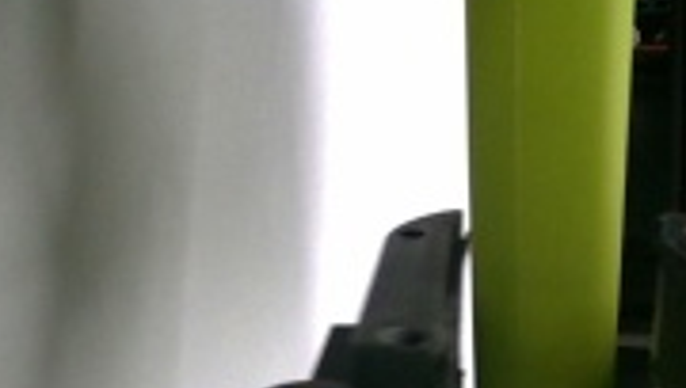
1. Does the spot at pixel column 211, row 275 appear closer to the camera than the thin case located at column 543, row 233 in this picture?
No.
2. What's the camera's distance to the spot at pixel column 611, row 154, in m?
The range from the camera to the spot at pixel column 611, row 154 is 0.089 m.
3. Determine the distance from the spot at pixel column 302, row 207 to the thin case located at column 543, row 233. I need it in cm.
The vector from the spot at pixel column 302, row 207 to the thin case located at column 543, row 233 has a length of 11.8 cm.
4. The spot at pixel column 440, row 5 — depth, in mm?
The distance between the lens and the spot at pixel column 440, row 5 is 306 mm.
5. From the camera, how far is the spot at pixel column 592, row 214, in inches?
The spot at pixel column 592, row 214 has a depth from the camera of 3.6 in.
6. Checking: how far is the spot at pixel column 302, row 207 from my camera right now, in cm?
In this image, the depth of the spot at pixel column 302, row 207 is roughly 20.5 cm.
